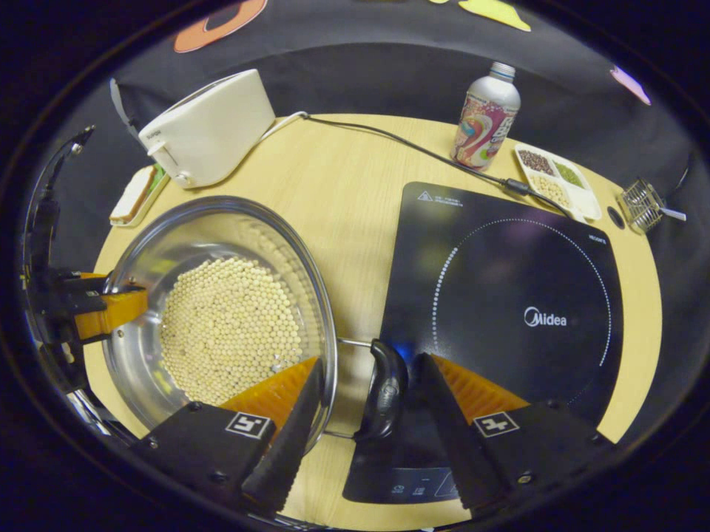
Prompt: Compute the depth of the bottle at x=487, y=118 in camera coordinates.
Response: About 19.5 centimeters

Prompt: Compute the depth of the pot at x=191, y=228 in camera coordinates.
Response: About 18.8 centimeters

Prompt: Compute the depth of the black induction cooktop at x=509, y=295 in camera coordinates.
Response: About 16.2 centimeters

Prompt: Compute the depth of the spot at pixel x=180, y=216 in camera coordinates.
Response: About 17.5 centimeters

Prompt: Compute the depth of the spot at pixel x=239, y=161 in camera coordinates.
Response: About 32.0 centimeters

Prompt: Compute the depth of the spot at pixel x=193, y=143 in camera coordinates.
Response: About 21.9 centimeters

